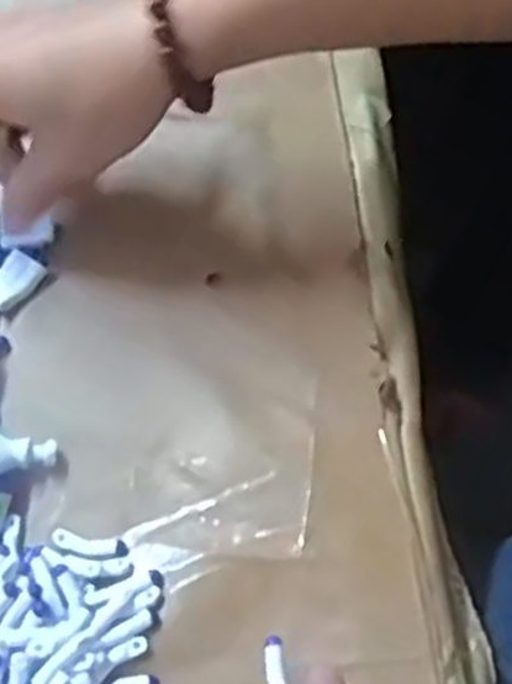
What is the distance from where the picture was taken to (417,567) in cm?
32.8

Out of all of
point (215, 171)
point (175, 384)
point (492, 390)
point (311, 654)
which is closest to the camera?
point (311, 654)

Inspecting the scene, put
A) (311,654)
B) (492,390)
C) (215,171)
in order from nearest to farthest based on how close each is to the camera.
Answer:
(311,654), (215,171), (492,390)

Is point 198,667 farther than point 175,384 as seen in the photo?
No

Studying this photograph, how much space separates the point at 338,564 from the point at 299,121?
19.7 cm

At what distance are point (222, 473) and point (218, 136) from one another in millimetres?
152

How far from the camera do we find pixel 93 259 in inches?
15.36

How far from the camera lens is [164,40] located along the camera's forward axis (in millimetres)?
302

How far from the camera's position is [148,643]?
321 mm

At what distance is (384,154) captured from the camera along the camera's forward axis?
41.5 cm

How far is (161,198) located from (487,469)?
0.845m

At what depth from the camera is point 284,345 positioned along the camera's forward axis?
369 millimetres

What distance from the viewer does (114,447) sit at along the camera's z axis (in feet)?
1.163

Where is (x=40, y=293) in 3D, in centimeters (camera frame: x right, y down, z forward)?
(-8.8, -2.0, 38.5)

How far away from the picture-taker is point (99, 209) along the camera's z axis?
400 mm

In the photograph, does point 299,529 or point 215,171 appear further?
point 215,171

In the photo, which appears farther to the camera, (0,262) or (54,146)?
(0,262)

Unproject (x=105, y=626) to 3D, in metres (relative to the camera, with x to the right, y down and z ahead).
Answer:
(-0.050, 0.094, 0.319)

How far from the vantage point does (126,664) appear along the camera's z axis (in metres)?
0.317

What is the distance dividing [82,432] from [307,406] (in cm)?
8.6

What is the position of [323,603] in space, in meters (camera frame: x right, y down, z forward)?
(0.023, 0.089, 0.323)

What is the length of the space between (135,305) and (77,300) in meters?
0.024
